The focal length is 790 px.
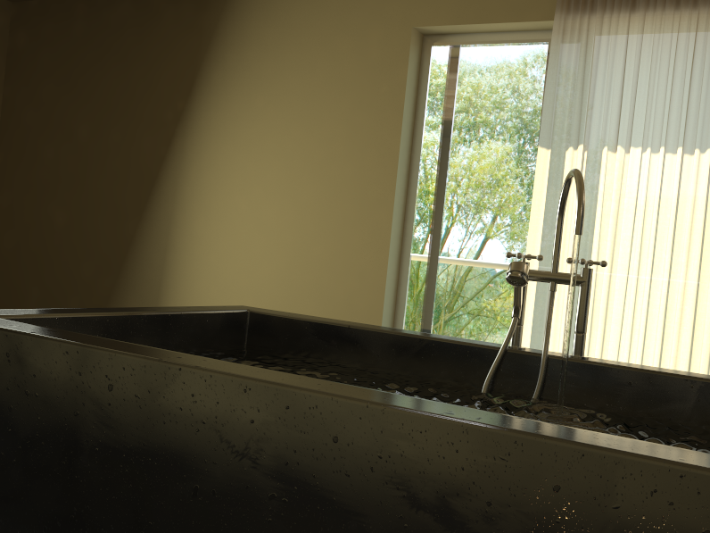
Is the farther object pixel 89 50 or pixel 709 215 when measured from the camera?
pixel 89 50

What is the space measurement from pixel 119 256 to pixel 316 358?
378 cm

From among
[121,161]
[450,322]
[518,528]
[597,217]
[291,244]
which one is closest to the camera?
[518,528]

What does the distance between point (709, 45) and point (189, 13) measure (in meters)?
3.39

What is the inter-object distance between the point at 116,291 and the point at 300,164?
1.74 meters

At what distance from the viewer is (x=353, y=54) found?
15.9ft

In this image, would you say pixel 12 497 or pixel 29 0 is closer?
pixel 12 497

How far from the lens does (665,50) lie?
3907 mm

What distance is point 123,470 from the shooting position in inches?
52.2

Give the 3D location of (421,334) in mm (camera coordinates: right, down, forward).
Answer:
(183, 186, 2170)

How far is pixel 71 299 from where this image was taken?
5934mm

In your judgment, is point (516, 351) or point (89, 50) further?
point (89, 50)

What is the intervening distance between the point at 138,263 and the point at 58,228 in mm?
857

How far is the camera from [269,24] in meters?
5.15

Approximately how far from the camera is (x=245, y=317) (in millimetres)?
2409

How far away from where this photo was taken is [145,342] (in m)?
2.05

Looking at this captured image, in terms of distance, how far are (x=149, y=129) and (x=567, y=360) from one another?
4.47 m

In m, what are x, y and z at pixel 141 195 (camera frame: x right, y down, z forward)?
(-1.51, -0.50, 5.64)

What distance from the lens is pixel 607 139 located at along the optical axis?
4.04 meters

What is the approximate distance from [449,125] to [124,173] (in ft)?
8.02

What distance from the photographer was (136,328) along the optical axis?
6.61 feet

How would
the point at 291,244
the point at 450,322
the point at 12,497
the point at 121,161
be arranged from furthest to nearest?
the point at 121,161
the point at 291,244
the point at 450,322
the point at 12,497

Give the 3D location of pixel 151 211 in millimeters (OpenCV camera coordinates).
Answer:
(-1424, -387, 5585)
